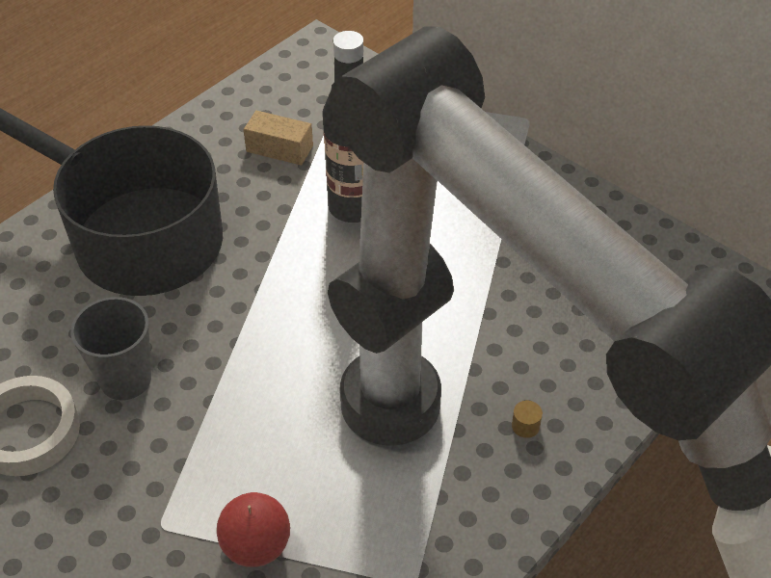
What's the distance from my viewpoint to the cylinder at (526, 419)? 106 centimeters.
Estimate depth: the box at (279, 137). 131 centimeters.
Please estimate how far the point at (708, 563) lies from the point at (97, 124). 148 centimeters.
I want to know how far the point at (395, 384) is from the camera. 103 centimeters.
Tell me if the pot at (134, 200) is beyond 80 centimeters from the camera. Return a boolean. True
Please determine whether the cup at (113, 335) is closer to the camera than the point at (373, 258). Return a boolean. False
